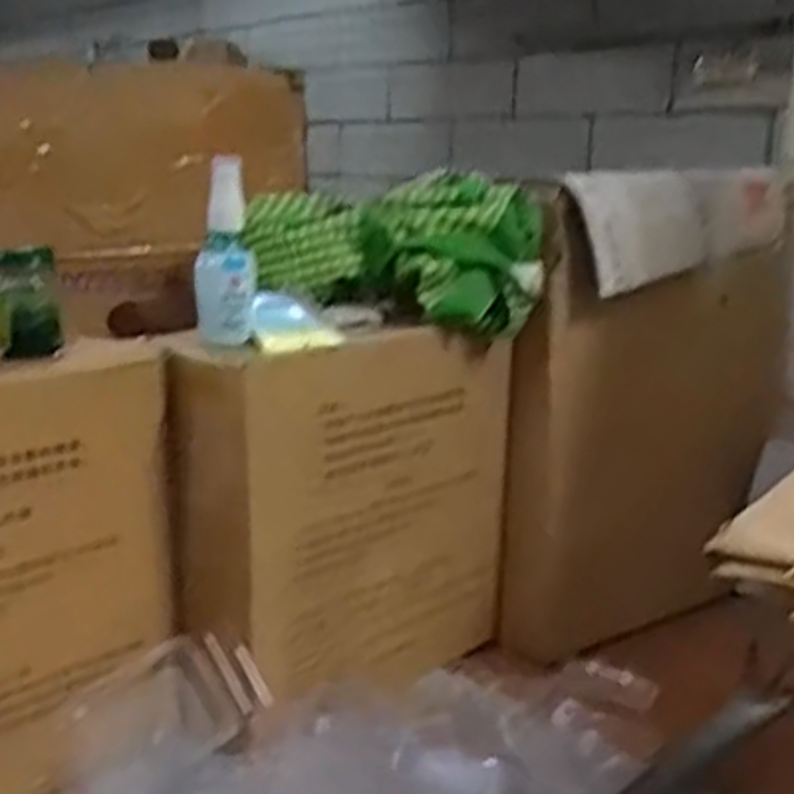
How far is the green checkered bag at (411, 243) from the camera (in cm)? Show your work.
Endpoints: (245, 209), (543, 268)
True size ≈ 22.6 cm
Size in pixels = √((543 - 245)² + (268 - 209)²) = 304 px
Focal length ≈ 1110 px
Depth = focal length · true size / size in pixels = 1110 · 22.6 / 304 = 82.5 cm
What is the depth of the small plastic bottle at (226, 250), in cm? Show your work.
Endpoints: (225, 154), (225, 346)
True size ≈ 12.6 cm
Size in pixels = 346 - 154 = 192 px
Depth = focal length · true size / size in pixels = 1110 · 12.6 / 192 = 72.8 cm
